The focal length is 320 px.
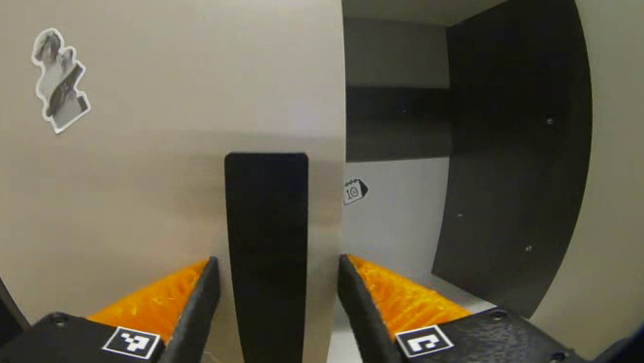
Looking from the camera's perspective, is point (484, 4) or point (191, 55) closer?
point (191, 55)

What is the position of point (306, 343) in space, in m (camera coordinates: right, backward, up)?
(-0.006, -0.175, -0.119)

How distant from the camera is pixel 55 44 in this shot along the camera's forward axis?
104mm

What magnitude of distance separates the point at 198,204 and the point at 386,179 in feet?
1.10

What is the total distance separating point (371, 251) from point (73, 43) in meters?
0.46

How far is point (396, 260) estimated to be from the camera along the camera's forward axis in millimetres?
481

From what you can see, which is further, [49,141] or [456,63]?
[456,63]

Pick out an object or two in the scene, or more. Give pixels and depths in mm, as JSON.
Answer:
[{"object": "dark upright handle", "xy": [266, 257], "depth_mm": 147}]

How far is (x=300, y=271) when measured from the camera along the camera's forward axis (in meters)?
0.15

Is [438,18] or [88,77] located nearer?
[88,77]

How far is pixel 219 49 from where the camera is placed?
0.13 meters

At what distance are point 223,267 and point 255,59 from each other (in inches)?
4.78

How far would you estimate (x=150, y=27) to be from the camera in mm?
117

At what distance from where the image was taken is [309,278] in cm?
16.2

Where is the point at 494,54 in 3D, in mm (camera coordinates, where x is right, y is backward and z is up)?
(216, -304, 159)

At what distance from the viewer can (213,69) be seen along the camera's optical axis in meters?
0.13

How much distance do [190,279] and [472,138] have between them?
15.12 inches

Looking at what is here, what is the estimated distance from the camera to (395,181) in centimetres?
44.4
